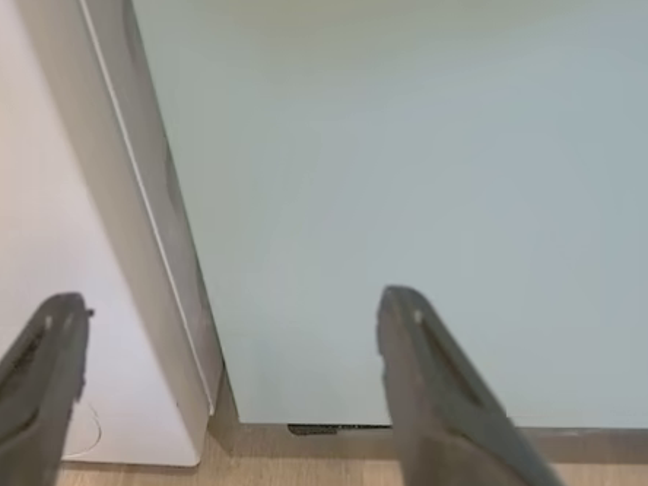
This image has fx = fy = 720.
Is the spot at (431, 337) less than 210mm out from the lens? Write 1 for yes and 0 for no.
1
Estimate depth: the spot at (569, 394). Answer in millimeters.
The estimated depth of the spot at (569, 394) from the camera is 409mm.
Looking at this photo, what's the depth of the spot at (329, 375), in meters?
In camera coordinates, the spot at (329, 375) has a depth of 0.396m.
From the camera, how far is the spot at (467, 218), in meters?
In camera coordinates, the spot at (467, 218) has a depth of 0.308m.
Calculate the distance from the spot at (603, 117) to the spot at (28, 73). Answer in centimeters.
Going straight from the spot at (603, 117) to the spot at (28, 73) covers 20.9cm.
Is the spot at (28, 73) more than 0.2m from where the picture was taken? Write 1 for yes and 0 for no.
1
